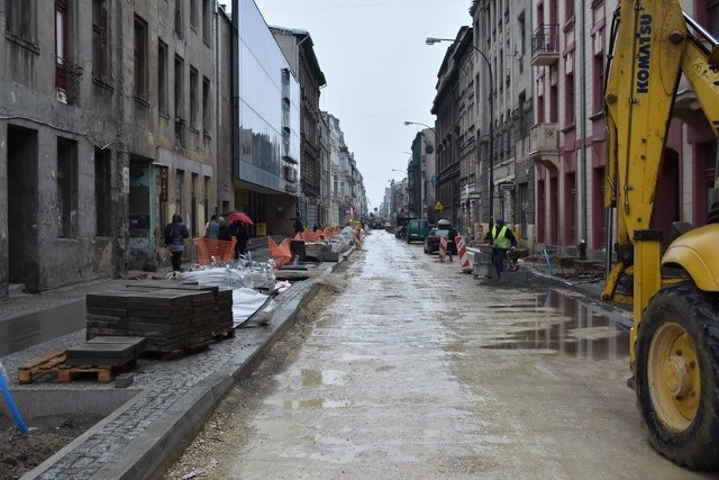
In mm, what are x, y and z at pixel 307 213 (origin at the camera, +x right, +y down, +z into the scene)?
(-4800, -2477, 67562)

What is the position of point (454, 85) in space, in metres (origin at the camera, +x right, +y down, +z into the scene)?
(8.90, -14.43, 68.94)

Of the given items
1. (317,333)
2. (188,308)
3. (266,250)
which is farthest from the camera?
(266,250)

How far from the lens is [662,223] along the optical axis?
1883cm

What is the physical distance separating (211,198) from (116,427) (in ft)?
81.1

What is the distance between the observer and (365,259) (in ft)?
112

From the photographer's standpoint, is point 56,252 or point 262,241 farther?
point 262,241

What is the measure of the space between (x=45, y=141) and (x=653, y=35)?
12.0m

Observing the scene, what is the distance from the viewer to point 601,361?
866 cm

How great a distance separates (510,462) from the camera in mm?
4949

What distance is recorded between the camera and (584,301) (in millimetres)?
15312

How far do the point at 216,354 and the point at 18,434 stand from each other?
115 inches

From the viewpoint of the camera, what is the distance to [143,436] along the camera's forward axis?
489 centimetres

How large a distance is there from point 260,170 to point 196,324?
31.3 metres

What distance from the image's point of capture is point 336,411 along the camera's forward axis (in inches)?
250

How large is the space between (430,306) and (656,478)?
9988 millimetres

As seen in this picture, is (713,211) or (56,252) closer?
(713,211)

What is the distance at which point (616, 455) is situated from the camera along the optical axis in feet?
16.6

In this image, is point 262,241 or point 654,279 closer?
point 654,279

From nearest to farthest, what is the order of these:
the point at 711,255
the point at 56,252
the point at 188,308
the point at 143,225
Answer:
the point at 711,255
the point at 188,308
the point at 56,252
the point at 143,225

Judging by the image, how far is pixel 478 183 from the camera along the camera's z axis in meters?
52.9

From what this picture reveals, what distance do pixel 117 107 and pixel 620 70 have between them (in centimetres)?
1523

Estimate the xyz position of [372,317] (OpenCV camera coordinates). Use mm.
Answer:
(227, 1363, 12930)
